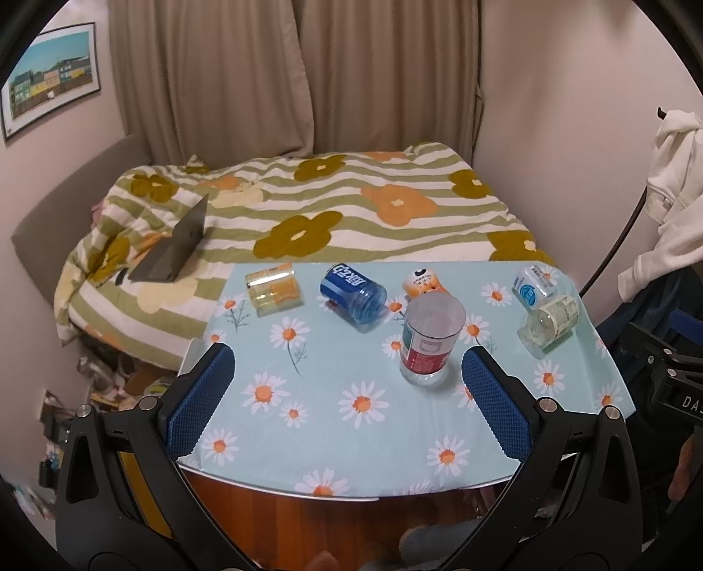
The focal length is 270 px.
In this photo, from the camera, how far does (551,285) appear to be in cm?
37.0

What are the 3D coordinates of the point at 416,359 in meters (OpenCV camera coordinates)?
(0.076, 0.103, 0.288)

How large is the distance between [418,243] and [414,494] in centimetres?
65.5

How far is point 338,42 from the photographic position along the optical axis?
106.9 centimetres

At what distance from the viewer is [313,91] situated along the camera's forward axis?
1.23 metres

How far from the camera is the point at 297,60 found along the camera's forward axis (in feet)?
3.41

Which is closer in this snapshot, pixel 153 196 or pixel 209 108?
pixel 153 196

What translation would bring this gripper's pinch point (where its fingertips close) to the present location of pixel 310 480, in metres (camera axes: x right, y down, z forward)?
(-0.045, 0.211, 0.109)

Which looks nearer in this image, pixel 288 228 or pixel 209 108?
pixel 288 228

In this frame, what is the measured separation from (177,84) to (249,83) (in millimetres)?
495

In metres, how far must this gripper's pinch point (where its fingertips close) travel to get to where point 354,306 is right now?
0.25

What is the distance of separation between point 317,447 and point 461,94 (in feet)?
5.62

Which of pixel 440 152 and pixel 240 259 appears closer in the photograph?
pixel 240 259

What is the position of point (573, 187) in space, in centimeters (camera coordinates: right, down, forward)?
(79.9, -28.9, 68.9)

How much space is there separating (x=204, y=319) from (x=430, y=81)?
1643mm

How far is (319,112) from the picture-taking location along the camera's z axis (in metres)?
1.32

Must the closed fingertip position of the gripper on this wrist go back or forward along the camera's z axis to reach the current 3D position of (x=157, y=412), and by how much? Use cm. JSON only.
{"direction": "back", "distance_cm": 7.1}

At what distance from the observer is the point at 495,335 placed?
0.38 meters

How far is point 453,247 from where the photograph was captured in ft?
2.25

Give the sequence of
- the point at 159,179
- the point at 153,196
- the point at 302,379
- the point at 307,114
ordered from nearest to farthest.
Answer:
the point at 302,379 → the point at 153,196 → the point at 159,179 → the point at 307,114

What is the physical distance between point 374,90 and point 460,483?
1643 millimetres

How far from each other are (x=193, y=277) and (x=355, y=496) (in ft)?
2.56

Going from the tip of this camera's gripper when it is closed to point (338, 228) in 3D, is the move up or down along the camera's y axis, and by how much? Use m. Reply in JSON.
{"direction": "up", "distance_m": 0.161}

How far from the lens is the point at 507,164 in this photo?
110.2 centimetres

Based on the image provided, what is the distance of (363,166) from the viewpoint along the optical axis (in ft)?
3.90

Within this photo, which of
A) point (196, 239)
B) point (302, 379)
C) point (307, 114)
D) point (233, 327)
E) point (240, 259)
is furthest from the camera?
point (307, 114)

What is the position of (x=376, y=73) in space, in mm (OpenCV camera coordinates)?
(150, -1078, 1208)
